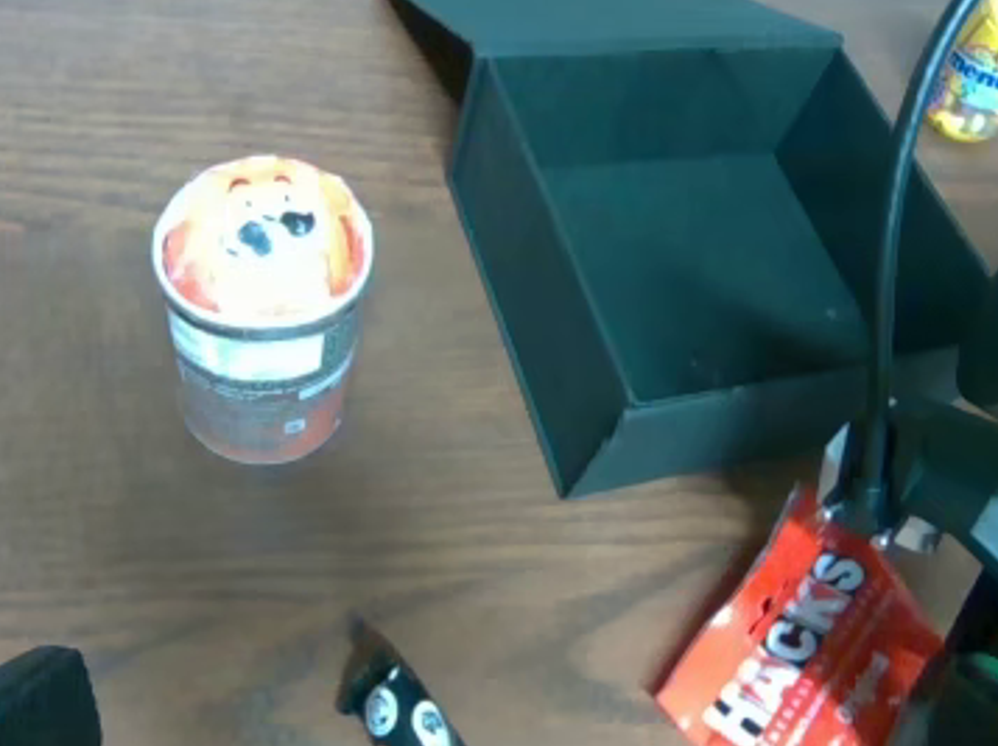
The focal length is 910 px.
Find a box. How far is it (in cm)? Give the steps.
Location: (669, 166)
Edge pixels: (463, 212), (853, 72)
Apparent size = sqrt((853 - 463)**2 + (212 - 72)**2) = 414 px
True size ~ 21.0 cm
Distance = focal length * true size / apparent size = 910 * 21.0 / 414 = 46.2 cm
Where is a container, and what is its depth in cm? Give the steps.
Location: (264, 233)
Edge pixels: (163, 291), (355, 327)
Apparent size = sqrt((355 - 163)**2 + (327 - 291)**2) = 195 px
True size ~ 6.1 cm
Distance = focal length * true size / apparent size = 910 * 6.1 / 195 = 28.5 cm
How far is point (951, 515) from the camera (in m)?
0.263
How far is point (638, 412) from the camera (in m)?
0.319
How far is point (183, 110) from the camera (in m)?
0.442
